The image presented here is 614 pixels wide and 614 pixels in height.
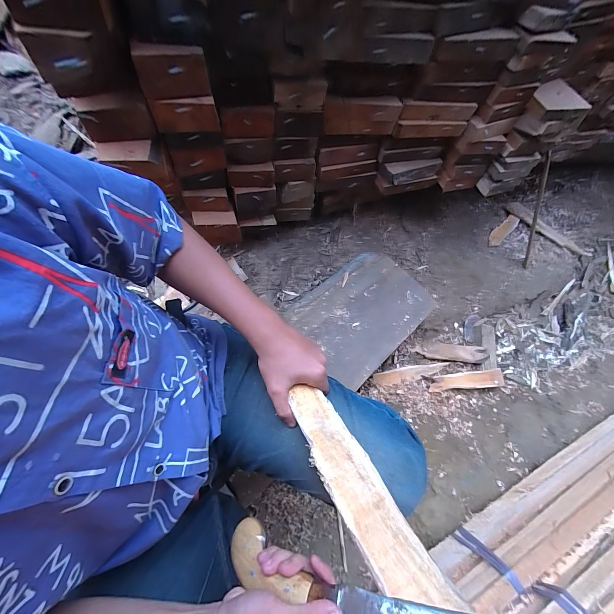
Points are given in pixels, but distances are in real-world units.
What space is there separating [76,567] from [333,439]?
257mm

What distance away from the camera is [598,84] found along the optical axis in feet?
2.56

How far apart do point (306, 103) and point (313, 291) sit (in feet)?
1.73

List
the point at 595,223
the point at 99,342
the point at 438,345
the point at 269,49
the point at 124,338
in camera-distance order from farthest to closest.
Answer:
the point at 595,223, the point at 438,345, the point at 269,49, the point at 124,338, the point at 99,342

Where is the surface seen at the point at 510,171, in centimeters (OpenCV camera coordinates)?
(62.5, -41.5, 86.3)

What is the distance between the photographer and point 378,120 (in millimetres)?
724

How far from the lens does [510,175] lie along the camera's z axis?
34.51 inches

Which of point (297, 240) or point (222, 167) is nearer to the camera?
point (222, 167)

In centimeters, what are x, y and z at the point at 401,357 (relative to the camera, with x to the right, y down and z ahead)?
(34.4, 18.4, 101.6)

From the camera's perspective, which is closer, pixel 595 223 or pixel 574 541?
pixel 574 541

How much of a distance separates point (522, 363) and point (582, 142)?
791mm

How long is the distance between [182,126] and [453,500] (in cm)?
114.9

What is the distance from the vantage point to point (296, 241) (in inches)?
41.89

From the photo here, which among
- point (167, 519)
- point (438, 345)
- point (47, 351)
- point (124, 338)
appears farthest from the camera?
point (438, 345)

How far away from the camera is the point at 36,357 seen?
0.579ft

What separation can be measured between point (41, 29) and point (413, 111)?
0.73 m

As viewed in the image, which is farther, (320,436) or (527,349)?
(527,349)

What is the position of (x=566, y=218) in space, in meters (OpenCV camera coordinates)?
(1.141, -0.389, 1.236)

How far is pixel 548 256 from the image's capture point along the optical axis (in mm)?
1147

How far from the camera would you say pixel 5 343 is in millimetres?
162

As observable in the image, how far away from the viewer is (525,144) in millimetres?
782

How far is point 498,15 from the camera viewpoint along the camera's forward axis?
56.6cm

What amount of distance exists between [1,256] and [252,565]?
0.34 meters
